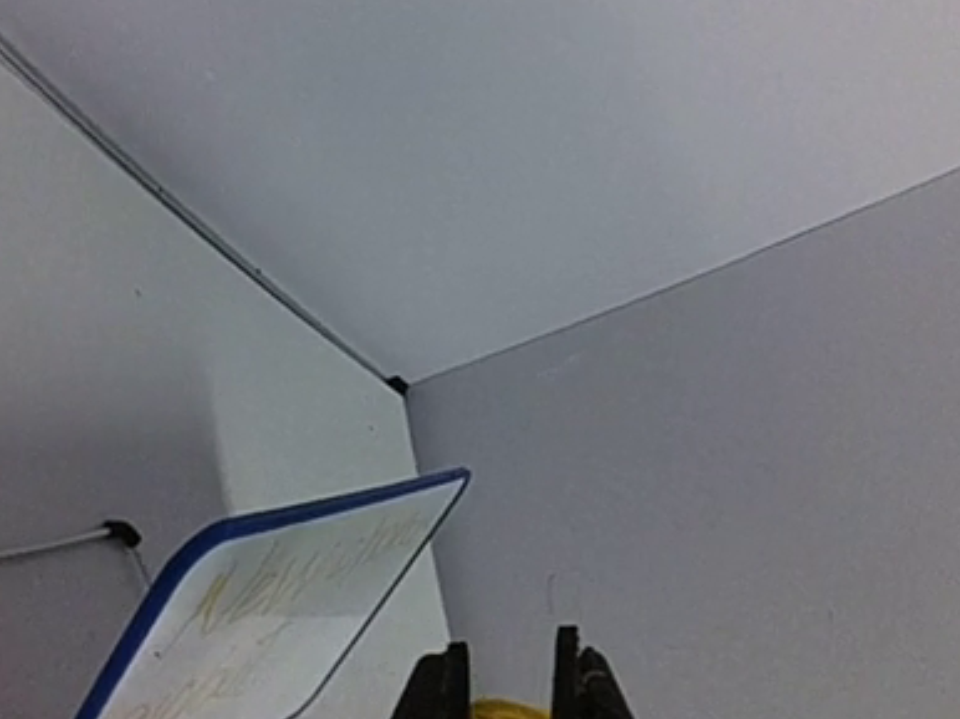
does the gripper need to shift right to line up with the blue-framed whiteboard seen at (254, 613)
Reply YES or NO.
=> NO
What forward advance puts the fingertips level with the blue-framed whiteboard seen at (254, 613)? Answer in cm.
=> around 14.9 cm
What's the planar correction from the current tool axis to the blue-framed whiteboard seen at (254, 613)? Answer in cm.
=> 10.5 cm to the left, 17.2 cm down
